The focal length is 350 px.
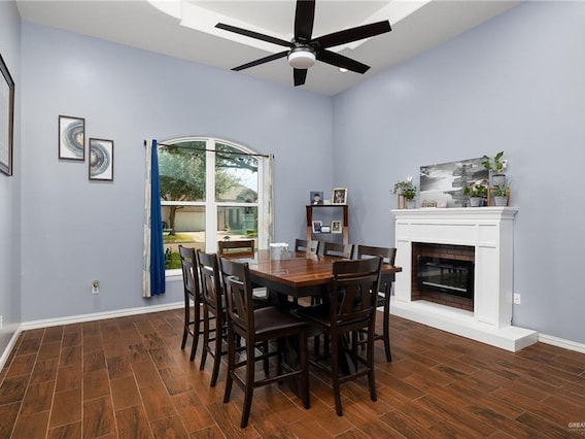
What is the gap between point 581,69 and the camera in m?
3.05

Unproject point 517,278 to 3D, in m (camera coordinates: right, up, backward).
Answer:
(2.29, -0.60, -3.49)

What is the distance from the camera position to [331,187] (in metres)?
6.01

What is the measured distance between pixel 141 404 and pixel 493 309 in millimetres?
3214

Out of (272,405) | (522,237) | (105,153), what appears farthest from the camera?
(105,153)

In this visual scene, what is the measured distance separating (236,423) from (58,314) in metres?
2.95

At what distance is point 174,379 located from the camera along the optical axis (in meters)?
2.58

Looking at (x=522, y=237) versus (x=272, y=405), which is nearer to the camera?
(x=272, y=405)

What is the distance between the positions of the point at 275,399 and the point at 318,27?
4104 millimetres

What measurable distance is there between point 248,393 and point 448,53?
14.0 feet

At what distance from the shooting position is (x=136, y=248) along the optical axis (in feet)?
14.2

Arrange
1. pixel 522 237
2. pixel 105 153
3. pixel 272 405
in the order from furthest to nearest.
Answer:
pixel 105 153 > pixel 522 237 > pixel 272 405

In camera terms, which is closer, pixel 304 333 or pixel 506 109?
pixel 304 333

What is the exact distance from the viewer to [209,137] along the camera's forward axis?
193 inches

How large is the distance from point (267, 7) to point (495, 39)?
2.51 metres

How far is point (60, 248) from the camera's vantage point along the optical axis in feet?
12.9

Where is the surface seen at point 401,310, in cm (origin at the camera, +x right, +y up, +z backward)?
(132, -110, -417)

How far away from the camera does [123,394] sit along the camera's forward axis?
2380 millimetres

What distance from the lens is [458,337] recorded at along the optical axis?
11.4 feet

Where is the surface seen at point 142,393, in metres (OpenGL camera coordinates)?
(-1.03, -1.19, -2.39)

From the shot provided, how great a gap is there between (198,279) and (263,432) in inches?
51.6

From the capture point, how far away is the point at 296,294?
2.16 metres
